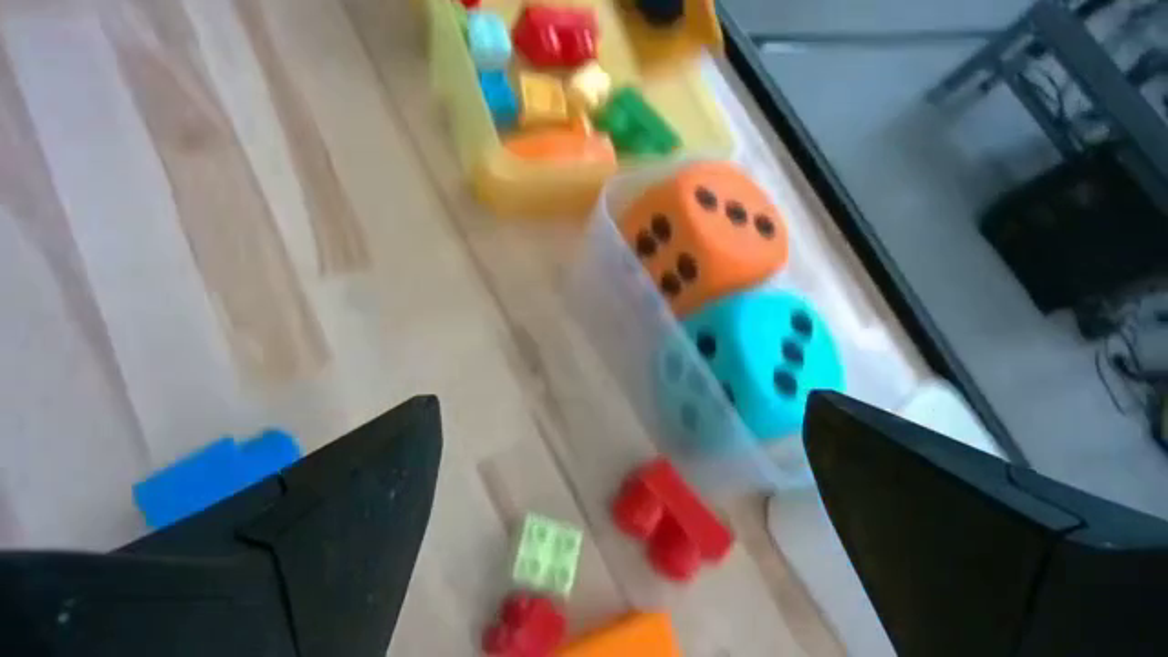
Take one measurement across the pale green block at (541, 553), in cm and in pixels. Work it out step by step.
Actual span ≈ 3.1 cm
Edge pixels: (518, 548), (577, 562)
Span in the image = √((577 − 518)² + (562 − 548)²) = 61 px
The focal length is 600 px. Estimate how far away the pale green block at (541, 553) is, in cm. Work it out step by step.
Distance from the camera = focal length × actual span / span in the image = 600 × 3.1 / 61 = 30.5 cm
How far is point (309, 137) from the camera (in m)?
0.357
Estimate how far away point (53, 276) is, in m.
0.272
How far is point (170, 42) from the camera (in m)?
0.344
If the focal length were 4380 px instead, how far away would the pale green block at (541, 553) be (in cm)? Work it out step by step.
Distance from the camera = focal length × actual span / span in the image = 4380 × 3.1 / 61 = 222.6 cm
